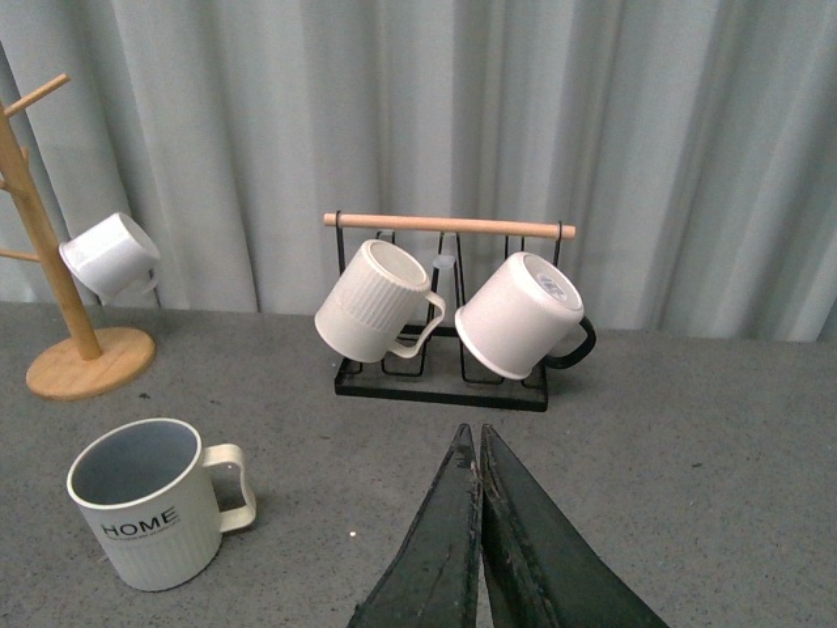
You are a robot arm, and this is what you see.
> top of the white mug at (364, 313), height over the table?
0.160 meters
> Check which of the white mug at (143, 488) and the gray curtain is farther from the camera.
the gray curtain
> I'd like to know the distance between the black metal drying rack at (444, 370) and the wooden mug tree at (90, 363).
0.404 meters
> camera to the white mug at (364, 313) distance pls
0.482 meters
